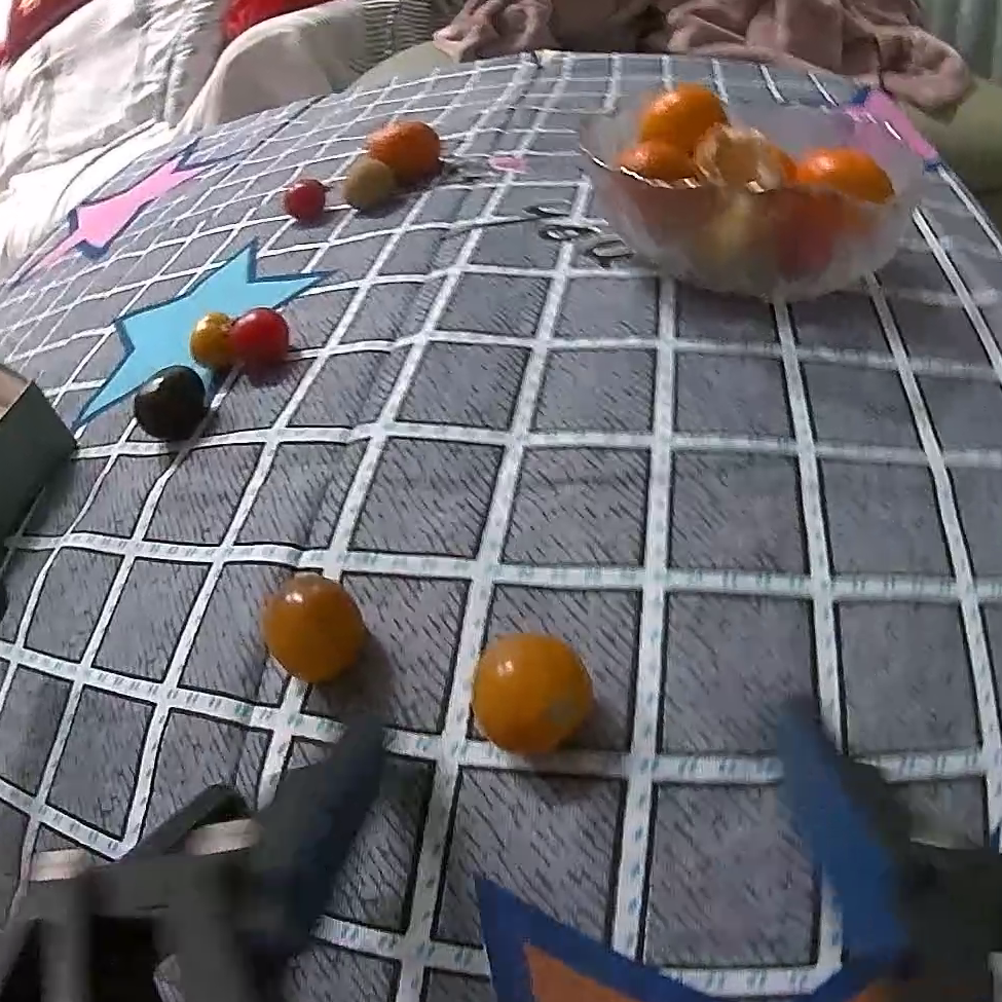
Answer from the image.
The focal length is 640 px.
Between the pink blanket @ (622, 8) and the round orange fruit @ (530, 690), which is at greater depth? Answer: the pink blanket
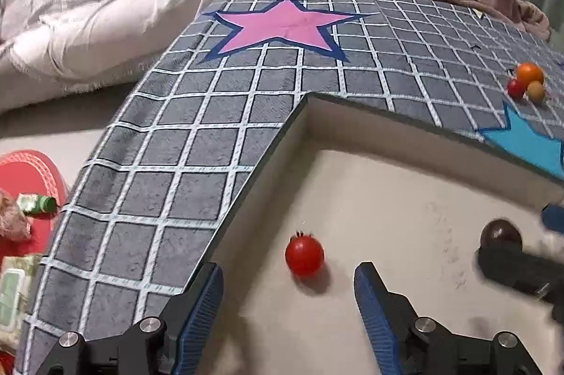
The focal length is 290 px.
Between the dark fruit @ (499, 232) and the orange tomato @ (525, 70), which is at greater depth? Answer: the orange tomato
